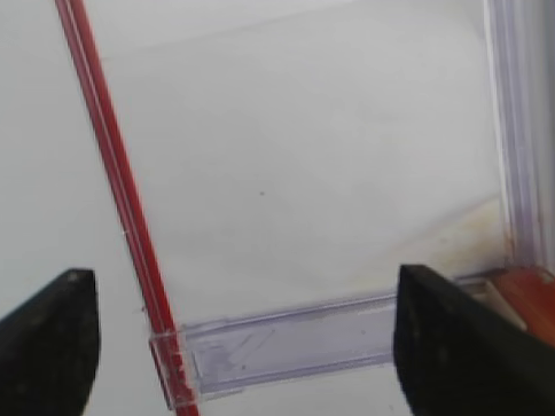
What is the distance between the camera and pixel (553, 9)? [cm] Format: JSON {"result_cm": 21.9}
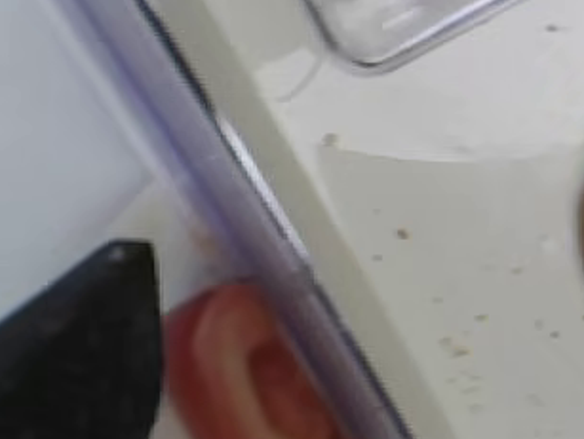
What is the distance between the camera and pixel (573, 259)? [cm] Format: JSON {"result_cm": 25.5}
